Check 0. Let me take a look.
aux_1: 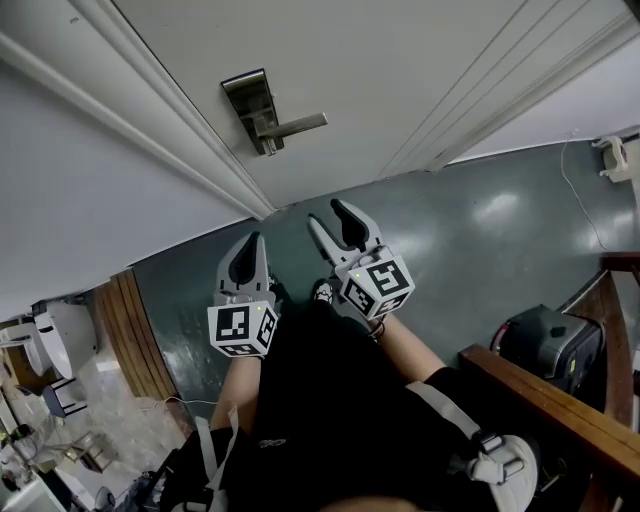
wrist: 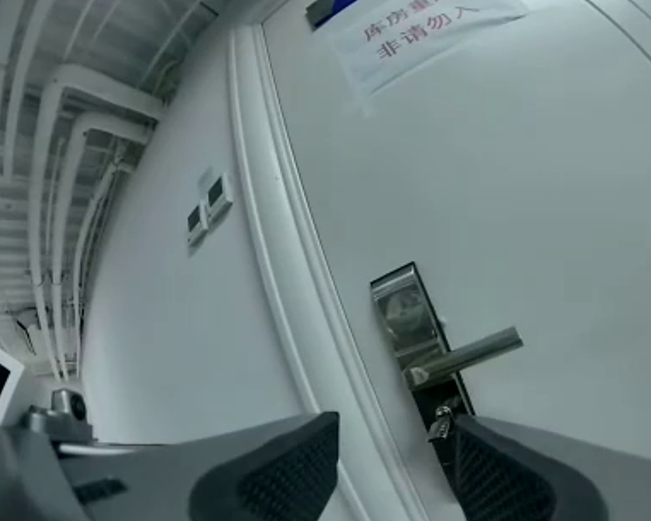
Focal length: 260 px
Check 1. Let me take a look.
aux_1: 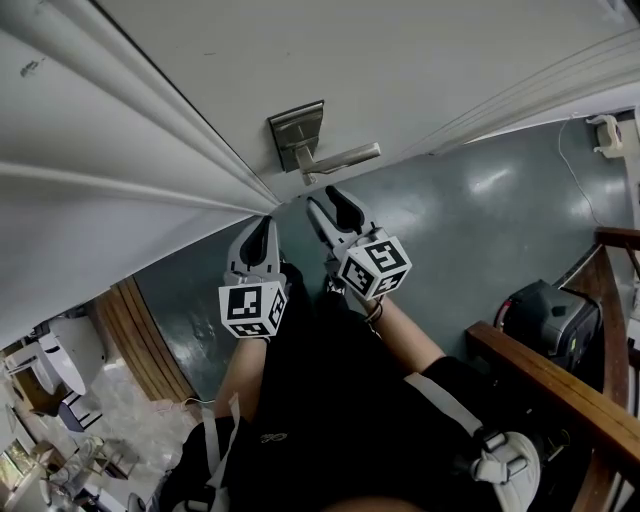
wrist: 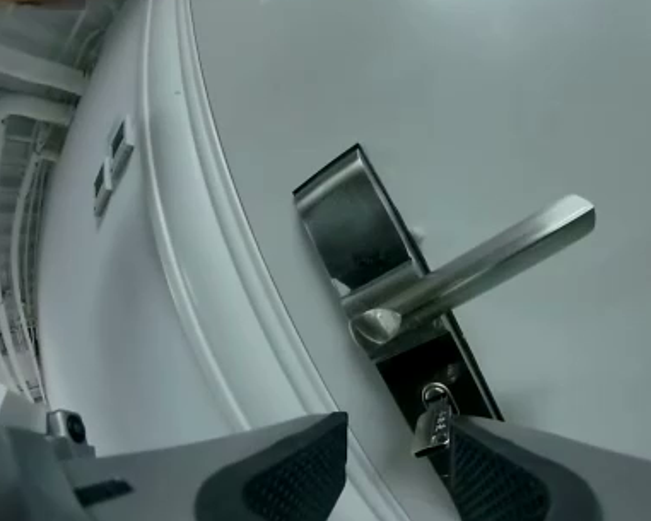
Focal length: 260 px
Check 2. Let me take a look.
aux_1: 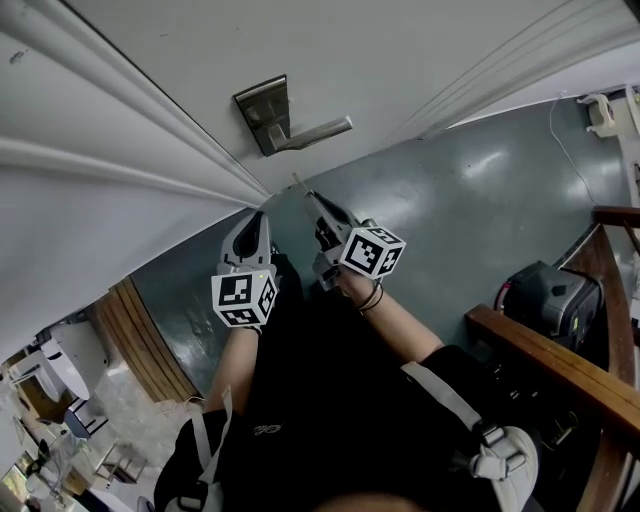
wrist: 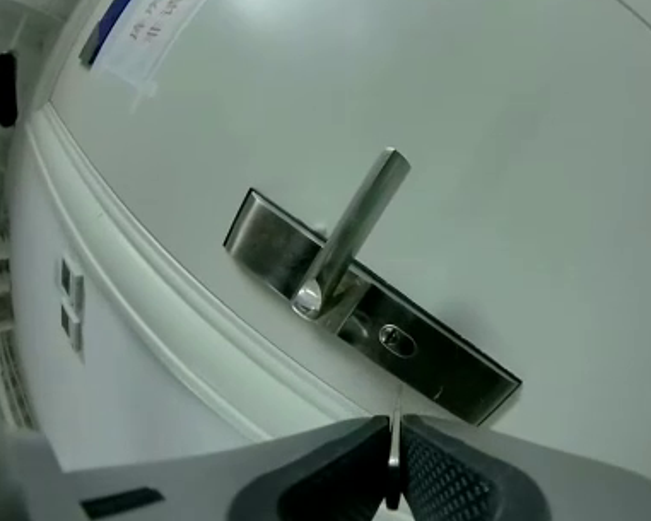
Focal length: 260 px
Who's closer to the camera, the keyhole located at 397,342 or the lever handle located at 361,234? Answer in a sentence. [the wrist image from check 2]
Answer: It looks like the lever handle is nearer.
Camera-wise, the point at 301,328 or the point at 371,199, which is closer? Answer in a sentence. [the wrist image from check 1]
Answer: It looks like the point at 371,199 is nearer.
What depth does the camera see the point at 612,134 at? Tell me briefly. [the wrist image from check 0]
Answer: Maybe 17.2 cm.
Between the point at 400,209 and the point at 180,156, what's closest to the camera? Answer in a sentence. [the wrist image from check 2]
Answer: The nearer one is the point at 400,209.
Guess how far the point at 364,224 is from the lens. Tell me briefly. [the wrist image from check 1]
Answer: 18.6 cm or so.
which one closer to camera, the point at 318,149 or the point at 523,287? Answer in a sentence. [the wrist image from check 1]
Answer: It's the point at 523,287.
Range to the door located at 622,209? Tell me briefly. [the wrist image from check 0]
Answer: 16.3 cm, roughly.
